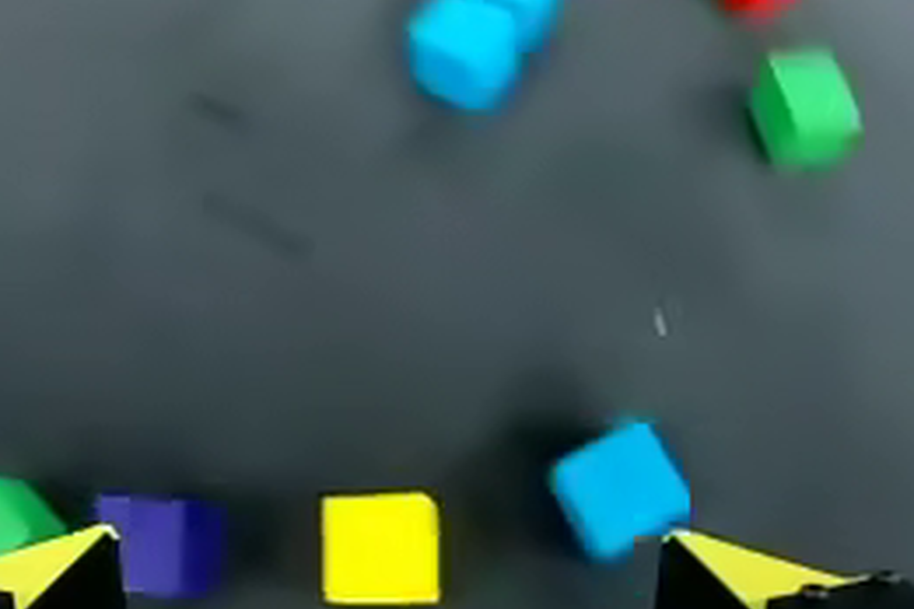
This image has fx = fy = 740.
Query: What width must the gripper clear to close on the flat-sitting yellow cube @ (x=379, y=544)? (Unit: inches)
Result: It's about 1.3 in across.
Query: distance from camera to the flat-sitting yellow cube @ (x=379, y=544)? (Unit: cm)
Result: Around 19.4 cm.
